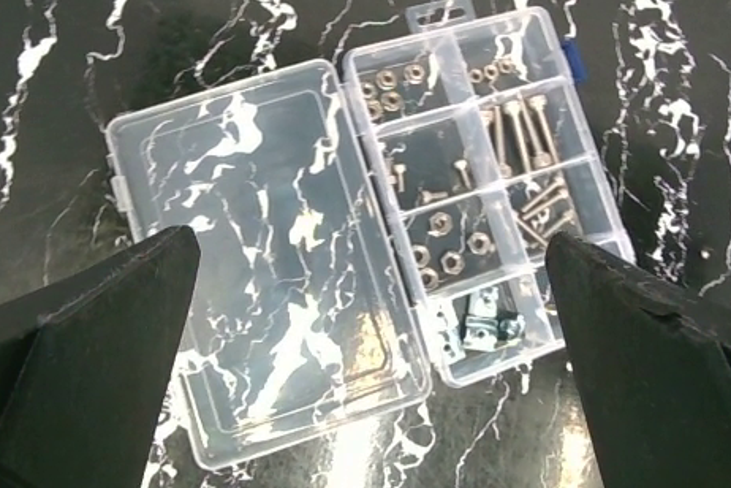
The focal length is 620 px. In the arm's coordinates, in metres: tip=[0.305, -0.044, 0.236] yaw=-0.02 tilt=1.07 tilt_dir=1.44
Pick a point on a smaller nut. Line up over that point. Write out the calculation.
Smaller nut: pixel (453, 263)
Going straight down, the gripper lands at: (298, 269)
Gap right in the picture ~ 0.095 m
Gap up in the picture ~ 0.005 m
Picture right, in the arm's axes = (cos(yaw), sin(yaw)) = (cos(-0.02), sin(-0.02)) = (1.000, -0.020)
Picture up, in the arm's axes = (-sin(yaw), cos(yaw)) = (0.020, 1.000)
Move = gap right * picture right + gap up * picture up = 0.095 * (1.000, -0.020) + 0.005 * (0.020, 1.000) = (0.095, 0.003) m
New position = tip + move = (0.305, -0.044) + (0.095, 0.003) = (0.400, -0.041) m
Length of the move = sqrt(0.095**2 + 0.003**2) = 0.095 m
Lined up before moving (within 0.02 m)? 0.095 >= 0.02, so no
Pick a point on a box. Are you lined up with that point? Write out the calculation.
Box: pixel (299, 181)
Going straight down, the gripper lands at: (298, 269)
Gap right in the picture ~ -0.001 m
Gap up in the picture ~ 0.053 m
Picture right, in the arm's axes = (cos(yaw), sin(yaw)) = (cos(-0.02), sin(-0.02)) = (1.000, -0.020)
Picture up, in the arm's axes = (-sin(yaw), cos(yaw)) = (0.020, 1.000)
Move = gap right * picture right + gap up * picture up = -0.001 * (1.000, -0.020) + 0.053 * (0.020, 1.000) = (0.000, 0.053) m
New position = tip + move = (0.305, -0.044) + (0.000, 0.053) = (0.305, 0.009) m
Length of the move = sqrt(0.000**2 + 0.053**2) = 0.053 m
Lined up (within 0.02 m)? 0.053 >= 0.02, so no
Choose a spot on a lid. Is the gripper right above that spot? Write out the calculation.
Lid: pixel (303, 344)
Going straight down, the gripper lands at: (298, 269)
Gap right in the picture ~ 0.005 m
Gap up in the picture ~ -0.043 m
Picture right, in the arm's axes = (cos(yaw), sin(yaw)) = (cos(-0.02), sin(-0.02)) = (1.000, -0.020)
Picture up, in the arm's axes = (-sin(yaw), cos(yaw)) = (0.020, 1.000)
Move = gap right * picture right + gap up * picture up = 0.005 * (1.000, -0.020) + (-0.043) * (0.020, 1.000) = (0.004, -0.043) m
New position = tip + move = (0.305, -0.044) + (0.004, -0.043) = (0.309, -0.087) m
Length of the move = sqrt(0.004**2 + (-0.043)**2) = 0.043 m
Lined up (within 0.02 m)? 0.043 >= 0.02, so no
